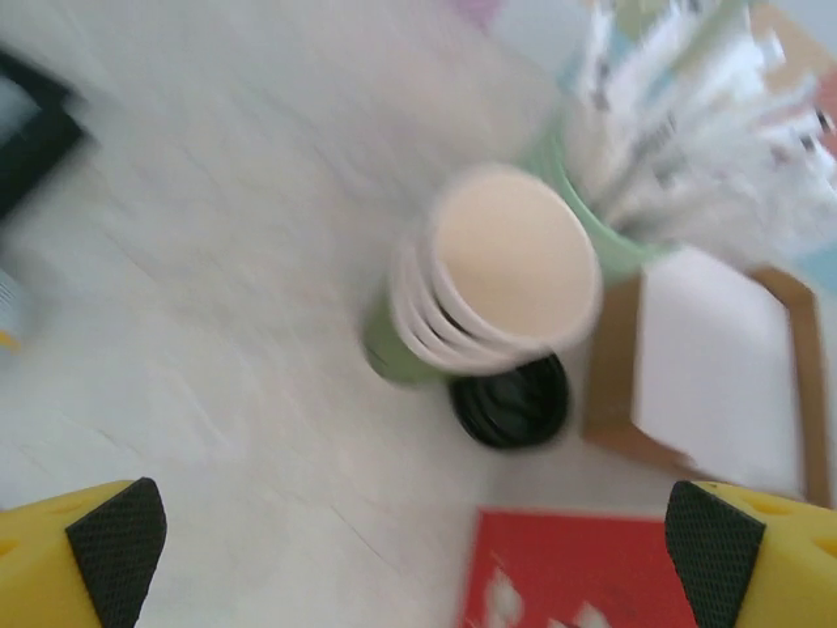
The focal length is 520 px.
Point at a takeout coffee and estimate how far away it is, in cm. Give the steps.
Position in the image: (510, 262)
Endpoints: (441, 193), (505, 369)
Apparent size = sqrt((505 - 441)^2 + (369 - 193)^2) = 187 px
Actual size ≈ 8.6 cm
Depth = focal length * actual size / apparent size = 520 * 8.6 / 187 = 23.9 cm
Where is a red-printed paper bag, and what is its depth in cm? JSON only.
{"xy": [589, 576], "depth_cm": 23.8}
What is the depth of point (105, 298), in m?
0.30
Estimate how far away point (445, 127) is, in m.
0.45
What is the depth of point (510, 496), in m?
0.36
